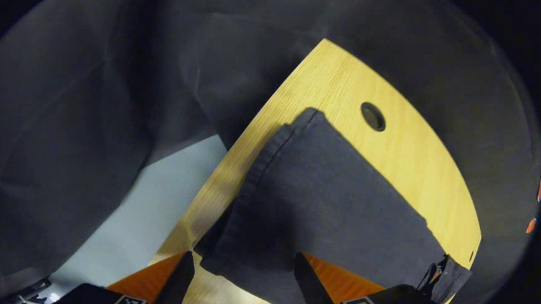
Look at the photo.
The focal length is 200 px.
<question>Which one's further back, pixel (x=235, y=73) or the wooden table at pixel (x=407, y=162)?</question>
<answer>pixel (x=235, y=73)</answer>
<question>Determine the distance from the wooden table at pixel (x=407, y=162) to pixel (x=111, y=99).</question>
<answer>roughly 24.9 inches</answer>
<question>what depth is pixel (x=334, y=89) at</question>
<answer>roughly 11.0 inches</answer>
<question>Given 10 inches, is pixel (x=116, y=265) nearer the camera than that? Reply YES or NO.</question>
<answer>NO</answer>
